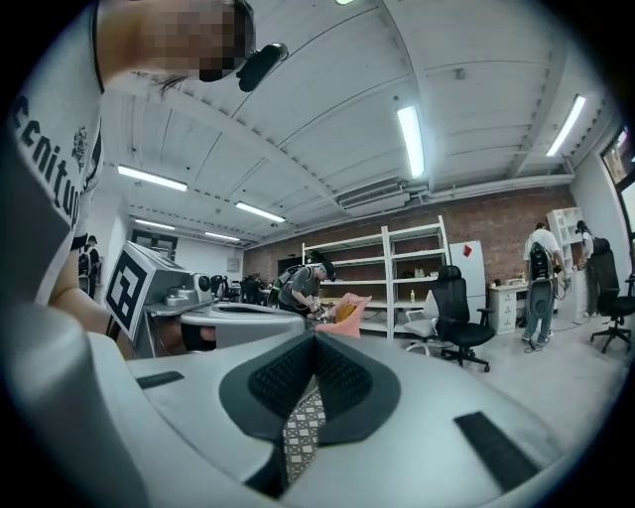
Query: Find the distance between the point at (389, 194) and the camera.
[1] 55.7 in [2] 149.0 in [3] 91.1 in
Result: [3]
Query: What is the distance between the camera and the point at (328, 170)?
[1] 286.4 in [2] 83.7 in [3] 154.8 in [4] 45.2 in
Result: [2]
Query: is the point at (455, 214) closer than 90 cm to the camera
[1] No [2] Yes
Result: [1]
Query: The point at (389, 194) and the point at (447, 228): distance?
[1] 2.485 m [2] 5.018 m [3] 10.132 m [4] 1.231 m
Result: [4]
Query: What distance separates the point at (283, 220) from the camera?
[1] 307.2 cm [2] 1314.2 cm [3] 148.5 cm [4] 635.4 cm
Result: [1]
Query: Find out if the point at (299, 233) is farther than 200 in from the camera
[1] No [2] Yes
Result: [1]
